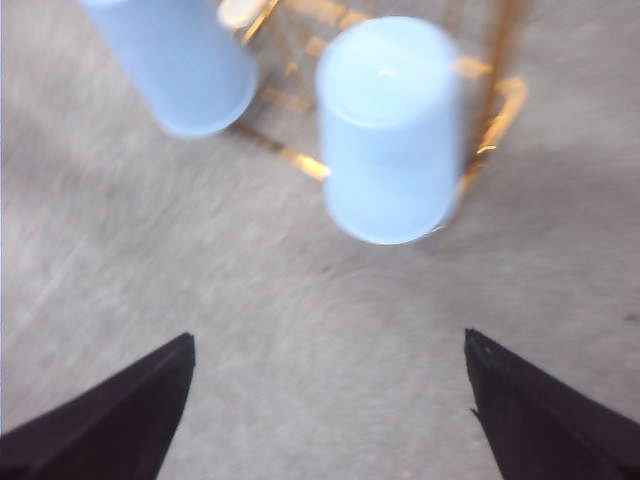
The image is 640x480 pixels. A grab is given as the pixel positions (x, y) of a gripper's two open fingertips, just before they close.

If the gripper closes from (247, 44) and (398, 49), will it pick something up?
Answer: No

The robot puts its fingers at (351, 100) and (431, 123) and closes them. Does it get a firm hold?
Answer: No

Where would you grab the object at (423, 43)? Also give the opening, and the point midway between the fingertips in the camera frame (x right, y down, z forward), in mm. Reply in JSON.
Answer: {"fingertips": [[306, 140], [478, 112]], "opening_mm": 82, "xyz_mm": [29, -53, 216]}

